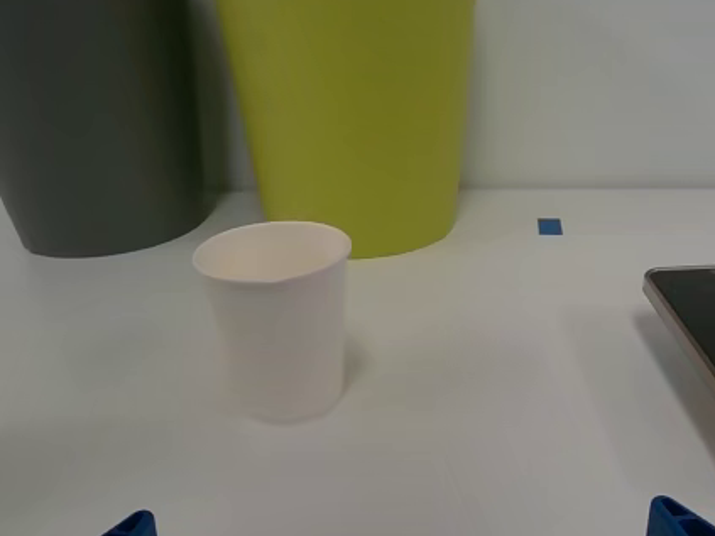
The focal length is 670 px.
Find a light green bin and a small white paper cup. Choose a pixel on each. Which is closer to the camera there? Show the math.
Light green bin: at (345, 60), depth ~ 42.6 cm
Small white paper cup: at (276, 322), depth ~ 28.7 cm
Compare the depths: 28.7 < 42.6
Closer: small white paper cup
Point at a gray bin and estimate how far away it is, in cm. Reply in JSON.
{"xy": [93, 93], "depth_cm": 46.4}
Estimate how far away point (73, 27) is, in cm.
43.7
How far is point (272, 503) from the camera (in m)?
0.28
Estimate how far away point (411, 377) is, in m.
0.36
